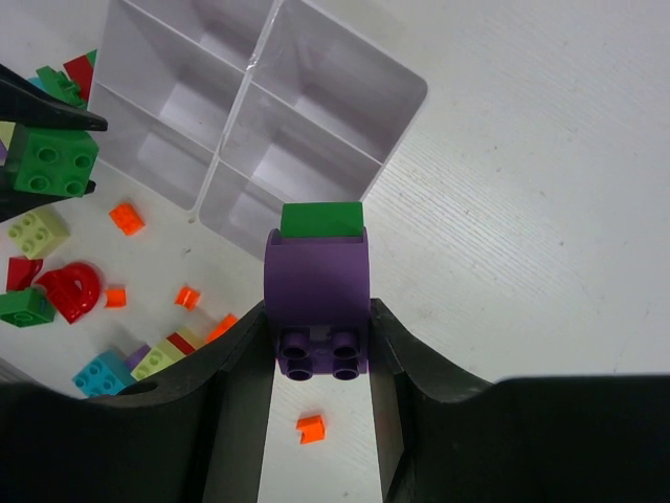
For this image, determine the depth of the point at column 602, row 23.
around 34.0 cm
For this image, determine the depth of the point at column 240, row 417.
around 9.0 cm
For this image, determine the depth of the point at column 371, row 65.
around 24.2 cm
